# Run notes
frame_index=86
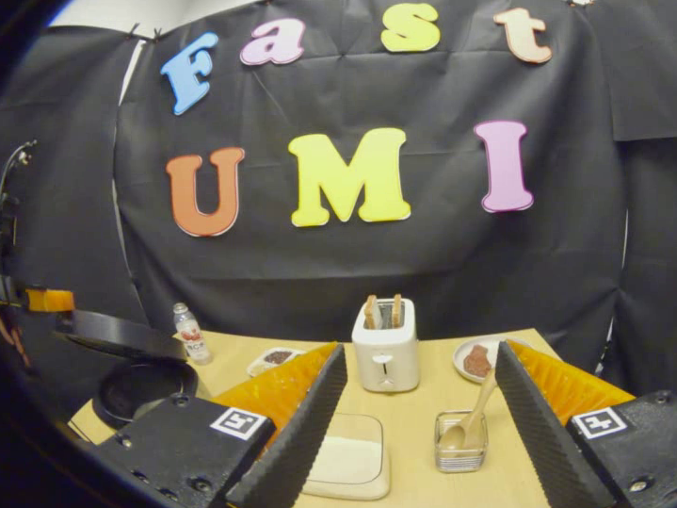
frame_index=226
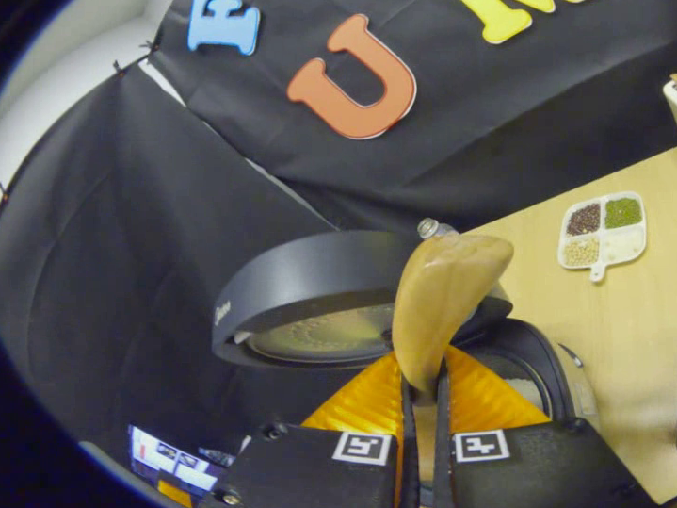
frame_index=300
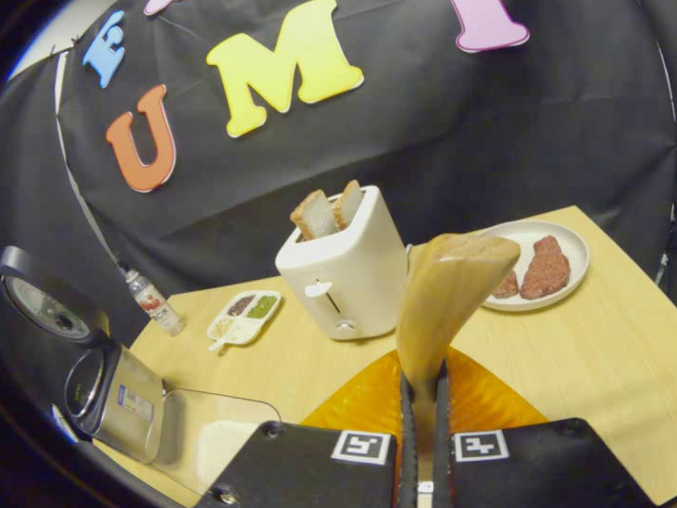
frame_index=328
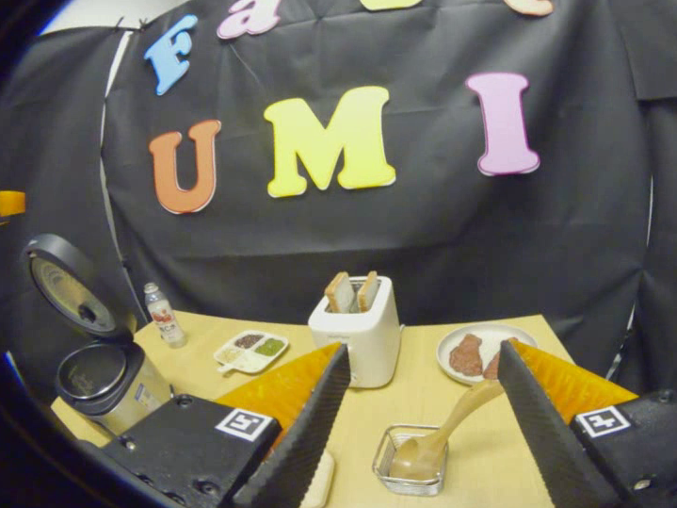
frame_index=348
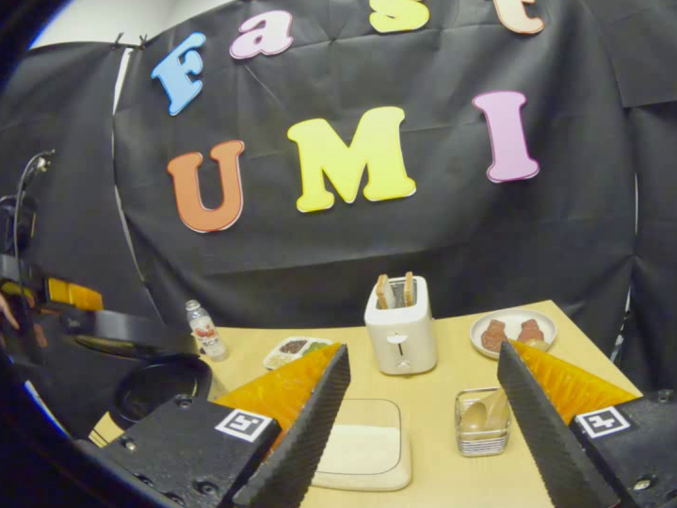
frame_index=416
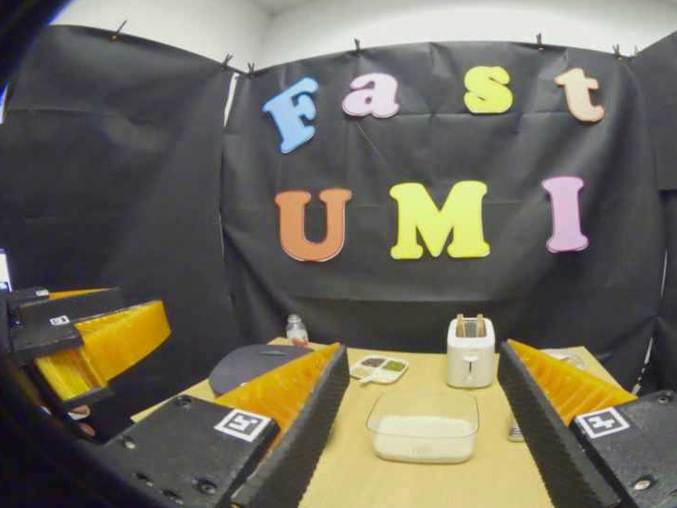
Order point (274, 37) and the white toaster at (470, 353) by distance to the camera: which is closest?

The white toaster at (470, 353)

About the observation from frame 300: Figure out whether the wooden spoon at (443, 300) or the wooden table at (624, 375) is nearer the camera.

The wooden spoon

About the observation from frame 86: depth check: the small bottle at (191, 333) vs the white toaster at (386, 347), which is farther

The small bottle

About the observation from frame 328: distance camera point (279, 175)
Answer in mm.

796 mm

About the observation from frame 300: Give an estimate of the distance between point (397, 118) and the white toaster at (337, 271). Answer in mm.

408 mm

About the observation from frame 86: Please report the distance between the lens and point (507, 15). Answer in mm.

630 mm

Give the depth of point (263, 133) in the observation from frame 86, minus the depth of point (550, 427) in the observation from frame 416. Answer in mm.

803 mm

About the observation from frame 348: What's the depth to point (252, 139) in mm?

866 mm

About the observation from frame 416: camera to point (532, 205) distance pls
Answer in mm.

880 mm

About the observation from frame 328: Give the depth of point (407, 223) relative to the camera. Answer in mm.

731 mm

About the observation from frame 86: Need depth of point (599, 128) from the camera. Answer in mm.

627 mm

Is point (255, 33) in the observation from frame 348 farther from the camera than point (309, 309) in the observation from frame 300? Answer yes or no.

Yes

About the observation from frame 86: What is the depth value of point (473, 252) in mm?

811 mm

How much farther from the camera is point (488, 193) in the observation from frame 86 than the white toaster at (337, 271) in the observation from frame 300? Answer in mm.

426 mm

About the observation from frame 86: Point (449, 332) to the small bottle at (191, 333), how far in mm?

749 mm

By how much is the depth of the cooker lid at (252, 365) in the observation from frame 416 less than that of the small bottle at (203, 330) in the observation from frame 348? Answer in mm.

138 mm

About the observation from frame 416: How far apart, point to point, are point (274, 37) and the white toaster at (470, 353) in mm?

2139 mm

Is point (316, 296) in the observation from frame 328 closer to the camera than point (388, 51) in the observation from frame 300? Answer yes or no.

No

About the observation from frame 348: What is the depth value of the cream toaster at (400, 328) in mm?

526 mm

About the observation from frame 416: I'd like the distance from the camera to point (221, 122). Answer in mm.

1210 mm

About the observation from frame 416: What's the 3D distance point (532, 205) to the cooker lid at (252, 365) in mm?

1013 mm

